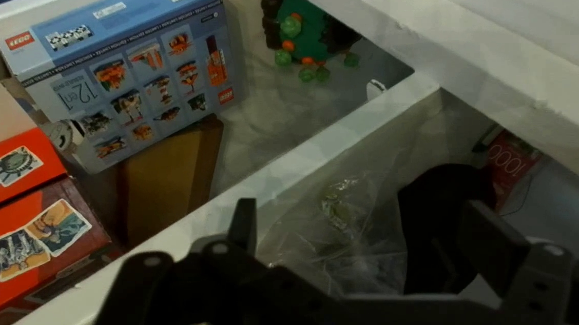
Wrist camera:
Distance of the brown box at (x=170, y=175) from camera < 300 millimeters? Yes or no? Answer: No.
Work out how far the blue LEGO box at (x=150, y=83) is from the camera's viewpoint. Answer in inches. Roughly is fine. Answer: 15
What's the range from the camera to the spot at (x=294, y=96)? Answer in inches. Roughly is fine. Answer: 24
